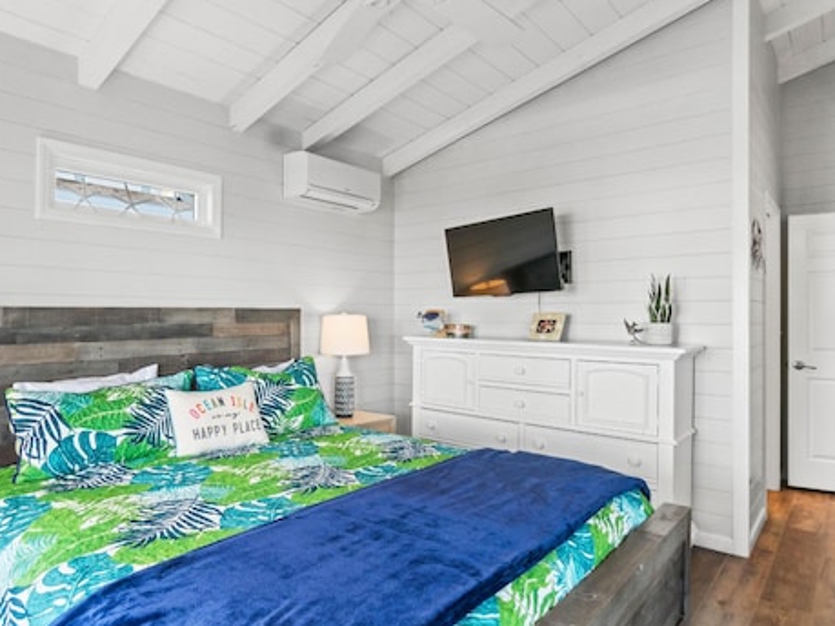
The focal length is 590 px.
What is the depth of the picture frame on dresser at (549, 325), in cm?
397.7
